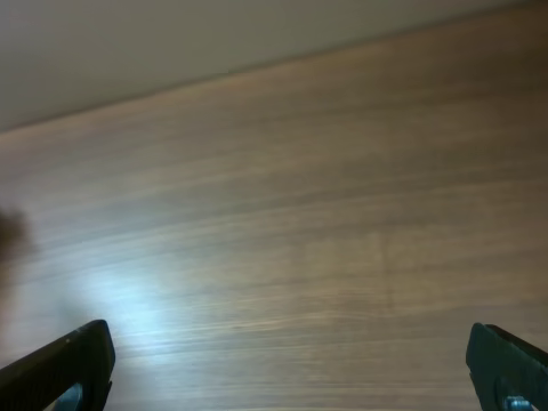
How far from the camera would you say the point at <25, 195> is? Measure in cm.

61

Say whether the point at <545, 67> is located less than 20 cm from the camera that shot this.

No.

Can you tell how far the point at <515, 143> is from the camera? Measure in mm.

436

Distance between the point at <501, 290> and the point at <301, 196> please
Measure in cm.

26

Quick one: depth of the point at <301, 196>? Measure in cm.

49

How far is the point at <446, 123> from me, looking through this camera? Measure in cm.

47

